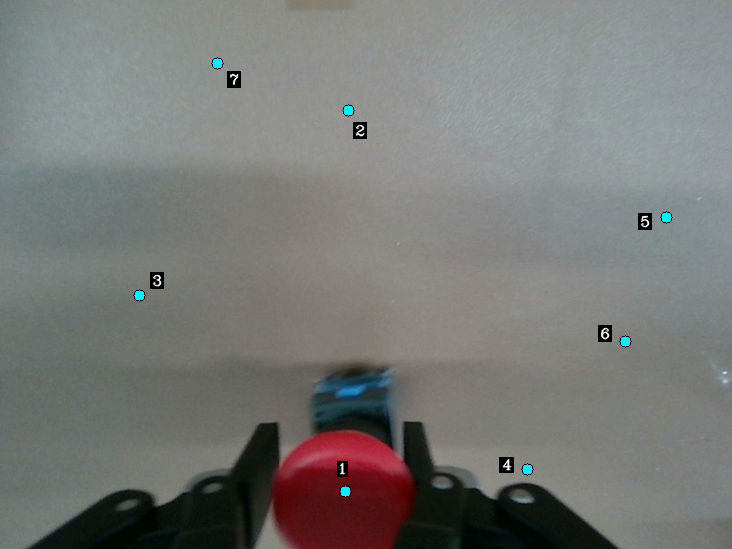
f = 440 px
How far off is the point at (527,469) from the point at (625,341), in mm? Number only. 75
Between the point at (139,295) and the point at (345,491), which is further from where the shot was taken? point at (139,295)
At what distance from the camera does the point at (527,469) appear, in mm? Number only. 210
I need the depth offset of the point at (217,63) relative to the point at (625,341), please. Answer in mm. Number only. -42
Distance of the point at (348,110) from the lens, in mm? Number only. 162
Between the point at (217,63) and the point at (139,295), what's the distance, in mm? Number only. 93
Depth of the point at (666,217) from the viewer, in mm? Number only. 182
